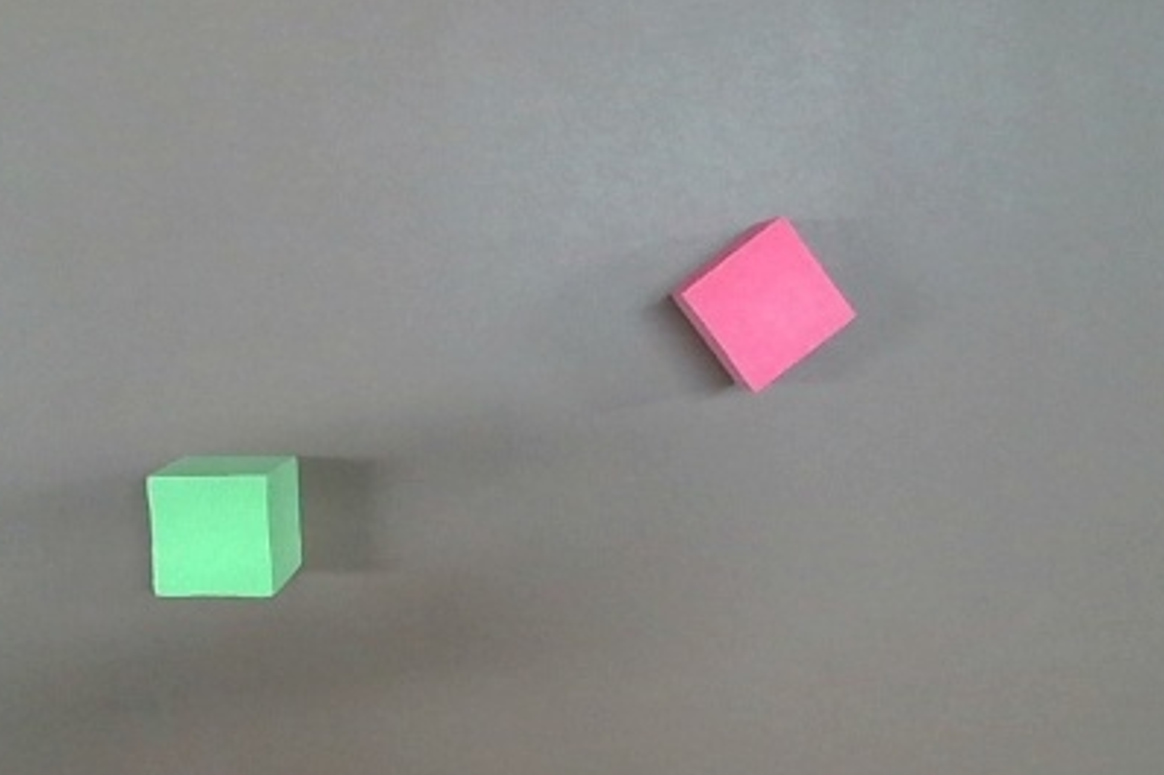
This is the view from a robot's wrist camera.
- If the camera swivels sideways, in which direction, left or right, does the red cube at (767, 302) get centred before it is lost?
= right
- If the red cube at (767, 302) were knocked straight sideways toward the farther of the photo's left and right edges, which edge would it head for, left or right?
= left
